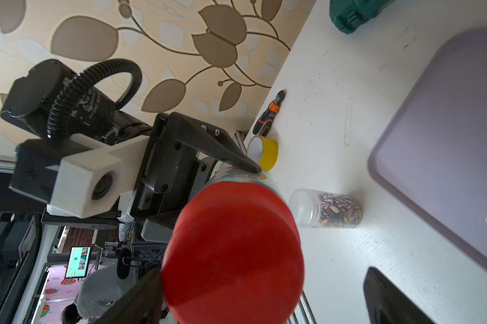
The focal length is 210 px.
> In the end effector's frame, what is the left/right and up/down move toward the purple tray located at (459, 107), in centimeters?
right 25.3, up 2.5
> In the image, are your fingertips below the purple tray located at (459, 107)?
yes
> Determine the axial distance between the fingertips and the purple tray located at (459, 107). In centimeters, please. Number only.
21.0
